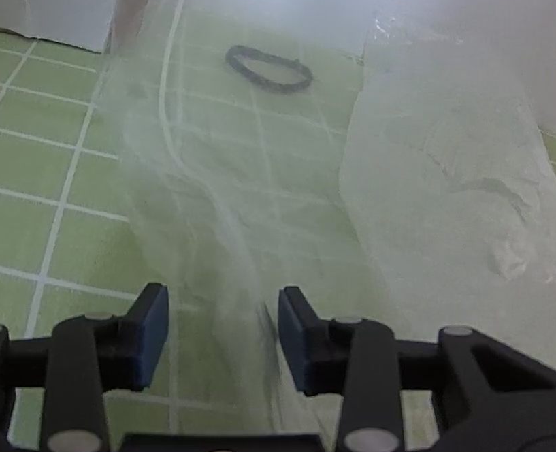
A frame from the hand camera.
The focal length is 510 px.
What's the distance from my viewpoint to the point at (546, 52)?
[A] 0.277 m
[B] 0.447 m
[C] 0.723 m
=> B
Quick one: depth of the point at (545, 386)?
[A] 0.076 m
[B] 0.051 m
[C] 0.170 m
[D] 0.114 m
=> A
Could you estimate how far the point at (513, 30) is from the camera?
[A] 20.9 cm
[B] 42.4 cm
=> B
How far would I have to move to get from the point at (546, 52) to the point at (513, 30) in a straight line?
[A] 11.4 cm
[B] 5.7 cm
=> B
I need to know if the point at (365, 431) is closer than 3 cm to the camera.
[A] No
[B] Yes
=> A
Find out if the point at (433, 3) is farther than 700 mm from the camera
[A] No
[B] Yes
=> A
